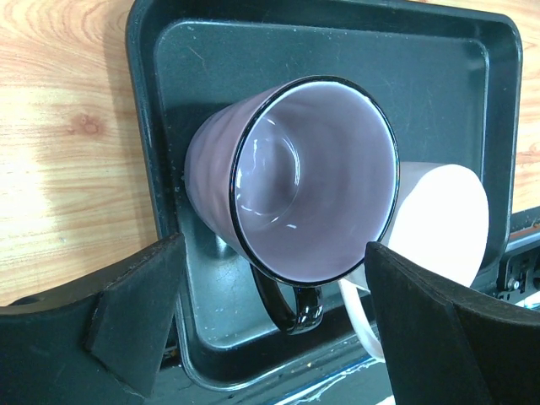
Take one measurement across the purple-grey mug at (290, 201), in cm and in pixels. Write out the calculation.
Physical size ≈ 8.8 cm
Edge pixels: (229, 245), (392, 130)
Apparent size = √((392 − 229)² + (245 − 130)²) = 199 px
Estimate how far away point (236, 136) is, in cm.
11.7
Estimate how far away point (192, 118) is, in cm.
19.1
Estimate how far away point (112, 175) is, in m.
0.177
